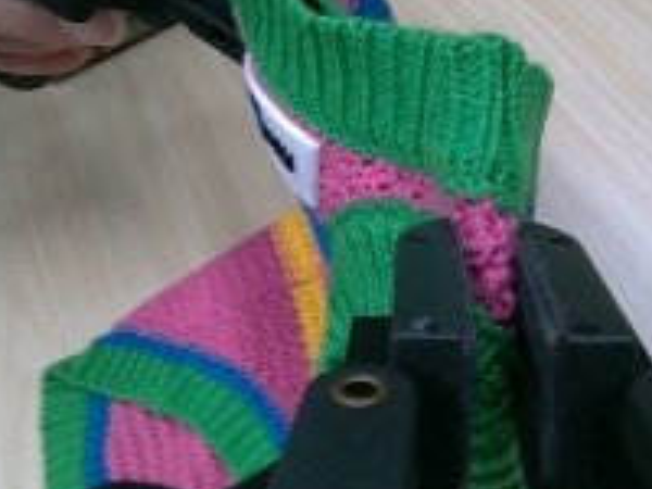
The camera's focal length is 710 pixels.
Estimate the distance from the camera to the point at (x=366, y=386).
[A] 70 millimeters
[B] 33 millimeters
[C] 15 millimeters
A

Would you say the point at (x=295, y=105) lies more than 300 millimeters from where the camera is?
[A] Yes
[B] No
B

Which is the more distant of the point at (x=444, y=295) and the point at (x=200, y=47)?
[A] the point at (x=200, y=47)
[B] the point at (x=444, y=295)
A

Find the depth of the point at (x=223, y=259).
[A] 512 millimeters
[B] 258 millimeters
B

